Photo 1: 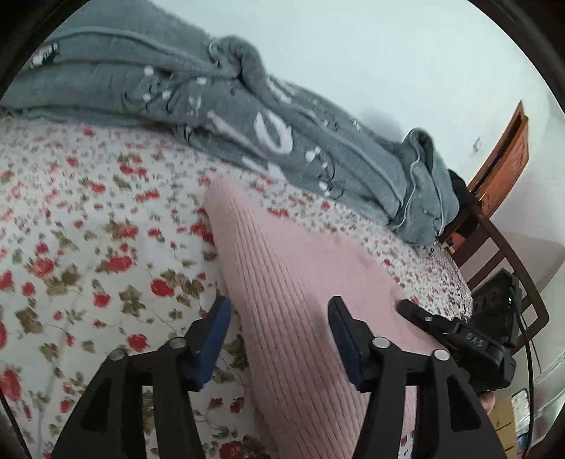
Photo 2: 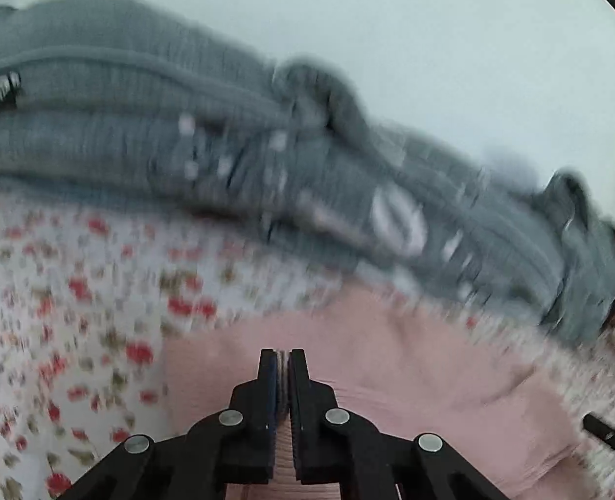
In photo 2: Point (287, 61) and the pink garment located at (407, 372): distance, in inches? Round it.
16
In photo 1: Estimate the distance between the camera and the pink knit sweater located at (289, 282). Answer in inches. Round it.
6
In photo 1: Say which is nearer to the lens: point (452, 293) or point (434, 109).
point (452, 293)
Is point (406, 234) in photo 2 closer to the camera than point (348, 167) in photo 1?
yes
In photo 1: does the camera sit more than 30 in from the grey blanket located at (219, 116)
no
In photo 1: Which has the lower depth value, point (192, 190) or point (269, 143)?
point (192, 190)
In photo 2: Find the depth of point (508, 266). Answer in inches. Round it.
16
